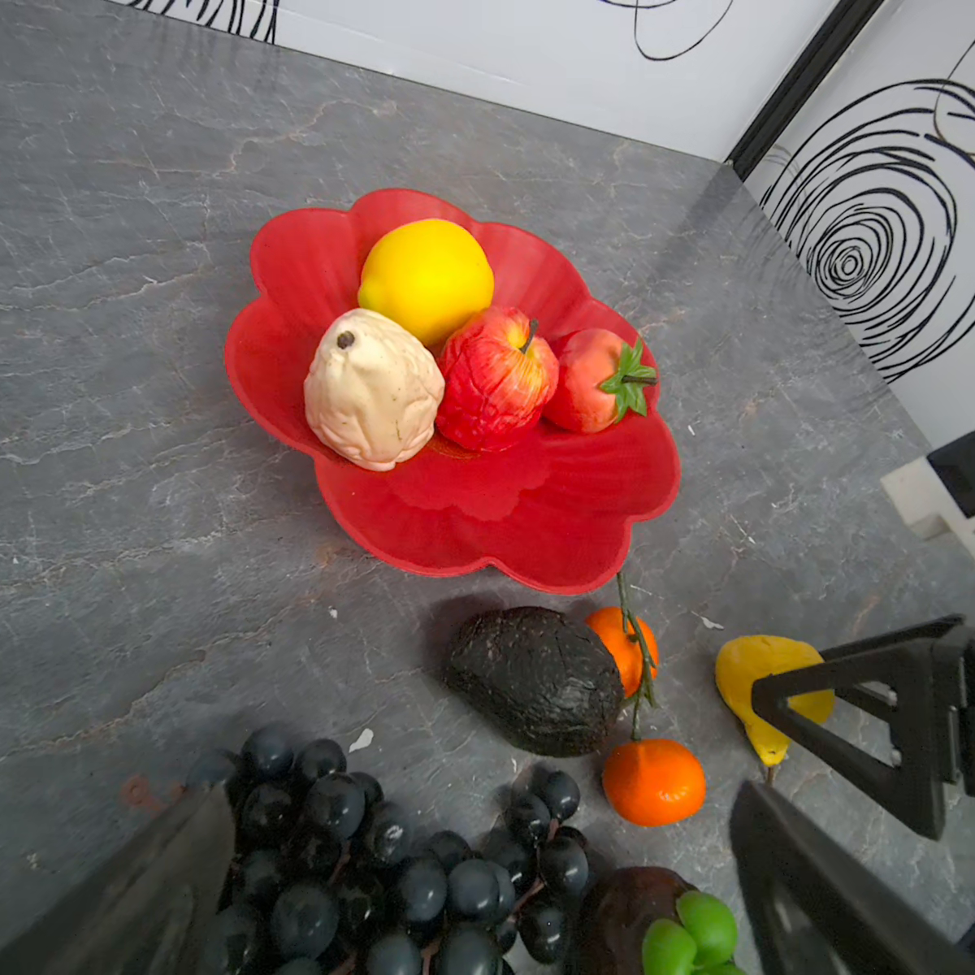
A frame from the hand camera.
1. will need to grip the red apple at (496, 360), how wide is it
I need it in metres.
0.061
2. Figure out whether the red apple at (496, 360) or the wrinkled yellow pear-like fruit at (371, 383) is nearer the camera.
wrinkled yellow pear-like fruit
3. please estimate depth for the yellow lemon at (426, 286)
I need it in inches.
11.5
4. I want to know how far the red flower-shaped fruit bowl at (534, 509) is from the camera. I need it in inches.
12.6
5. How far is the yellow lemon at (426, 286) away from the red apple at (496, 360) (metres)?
0.058
